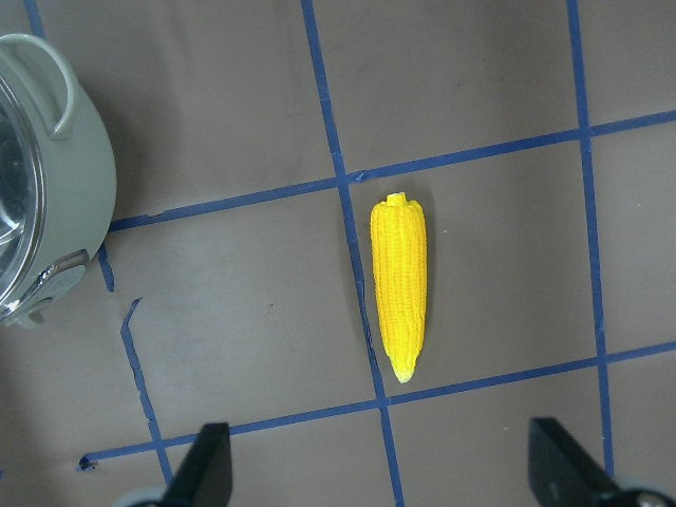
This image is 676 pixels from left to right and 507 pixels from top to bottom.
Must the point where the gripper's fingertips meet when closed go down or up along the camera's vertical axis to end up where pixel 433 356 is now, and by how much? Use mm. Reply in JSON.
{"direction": "down", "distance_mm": 49}

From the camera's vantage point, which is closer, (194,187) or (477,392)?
(194,187)

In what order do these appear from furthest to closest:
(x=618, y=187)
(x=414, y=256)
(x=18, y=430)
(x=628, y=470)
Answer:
1. (x=628, y=470)
2. (x=18, y=430)
3. (x=618, y=187)
4. (x=414, y=256)

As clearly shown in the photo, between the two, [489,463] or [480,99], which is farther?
[489,463]

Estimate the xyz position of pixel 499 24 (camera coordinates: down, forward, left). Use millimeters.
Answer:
(-211, 448, -146)

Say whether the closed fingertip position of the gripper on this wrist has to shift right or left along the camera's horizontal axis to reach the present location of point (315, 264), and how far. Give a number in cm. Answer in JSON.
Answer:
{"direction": "left", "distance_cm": 3.6}

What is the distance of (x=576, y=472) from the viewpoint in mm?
116

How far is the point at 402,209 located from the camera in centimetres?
44.2

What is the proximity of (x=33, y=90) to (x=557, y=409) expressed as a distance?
1.855ft

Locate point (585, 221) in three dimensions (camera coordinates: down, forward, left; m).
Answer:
(-0.034, 0.490, -0.246)

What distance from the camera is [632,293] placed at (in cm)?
50.8

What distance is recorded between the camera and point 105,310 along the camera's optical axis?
0.49 m

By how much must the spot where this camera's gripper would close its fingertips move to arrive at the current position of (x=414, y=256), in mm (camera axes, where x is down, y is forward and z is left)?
(-57, 287, -56)

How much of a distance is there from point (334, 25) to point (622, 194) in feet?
1.06

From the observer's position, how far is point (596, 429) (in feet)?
1.77

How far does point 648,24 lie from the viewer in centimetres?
45.1

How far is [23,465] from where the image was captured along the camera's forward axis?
528 mm

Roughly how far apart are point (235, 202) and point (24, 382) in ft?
0.96

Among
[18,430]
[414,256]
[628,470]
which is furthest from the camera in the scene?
[628,470]

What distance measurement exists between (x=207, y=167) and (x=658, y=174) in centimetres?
44.1

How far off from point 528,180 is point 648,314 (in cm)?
19.7

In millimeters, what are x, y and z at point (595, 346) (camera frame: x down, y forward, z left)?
(97, 519, -271)

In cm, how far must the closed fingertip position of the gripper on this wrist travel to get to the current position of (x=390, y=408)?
38.4

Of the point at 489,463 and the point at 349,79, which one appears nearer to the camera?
the point at 349,79

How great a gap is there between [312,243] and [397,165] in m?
0.11

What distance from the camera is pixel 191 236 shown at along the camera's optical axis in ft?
1.58

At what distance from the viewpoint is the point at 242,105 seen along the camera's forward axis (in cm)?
45.6
